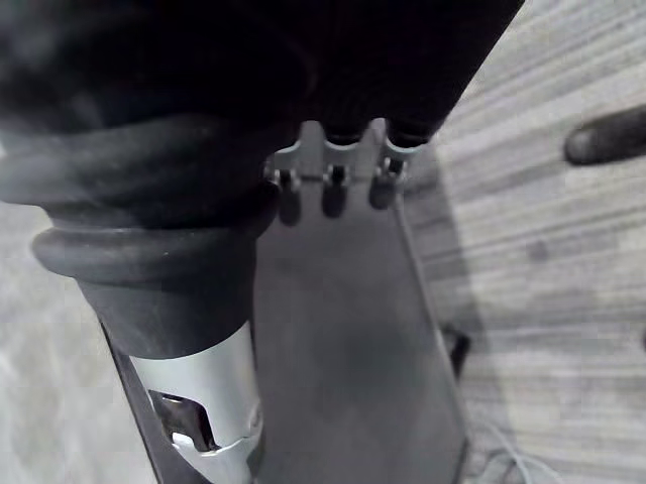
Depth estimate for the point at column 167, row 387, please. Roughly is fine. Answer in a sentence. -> The camera is separated from the point at column 167, row 387 by 7 cm.
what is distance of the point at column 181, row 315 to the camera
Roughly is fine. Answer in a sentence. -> Measured from the camera, the point at column 181, row 315 is 6 cm away.
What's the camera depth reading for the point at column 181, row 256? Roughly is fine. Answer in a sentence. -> The point at column 181, row 256 lies at roughly 6 cm from the camera.
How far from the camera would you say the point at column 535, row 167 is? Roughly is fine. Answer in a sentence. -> From the lens, the point at column 535, row 167 is about 51 cm away.
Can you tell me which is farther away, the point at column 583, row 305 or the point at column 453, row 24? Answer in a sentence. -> From the camera's viewpoint, the farther of the point at column 583, row 305 and the point at column 453, row 24 is the point at column 583, row 305.
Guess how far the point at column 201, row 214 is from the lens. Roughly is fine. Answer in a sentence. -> The estimated depth of the point at column 201, row 214 from the camera is 6 cm.
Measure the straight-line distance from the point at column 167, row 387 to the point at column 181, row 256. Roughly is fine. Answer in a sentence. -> The vector from the point at column 167, row 387 to the point at column 181, row 256 has a length of 3 cm.
